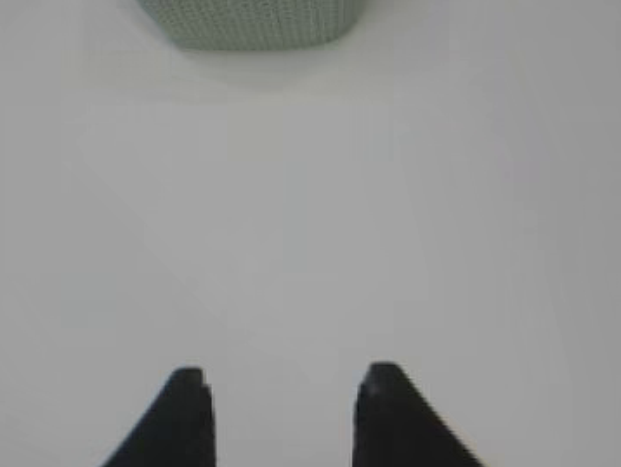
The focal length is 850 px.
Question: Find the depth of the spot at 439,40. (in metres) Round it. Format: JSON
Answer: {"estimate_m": 0.49}

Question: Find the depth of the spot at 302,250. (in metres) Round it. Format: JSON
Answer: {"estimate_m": 0.45}

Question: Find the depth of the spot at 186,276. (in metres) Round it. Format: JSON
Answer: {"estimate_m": 0.45}

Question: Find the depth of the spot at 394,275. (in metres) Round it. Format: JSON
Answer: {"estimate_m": 0.44}

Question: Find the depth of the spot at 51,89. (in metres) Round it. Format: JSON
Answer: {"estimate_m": 0.51}

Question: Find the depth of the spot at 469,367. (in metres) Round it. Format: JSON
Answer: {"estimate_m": 0.41}

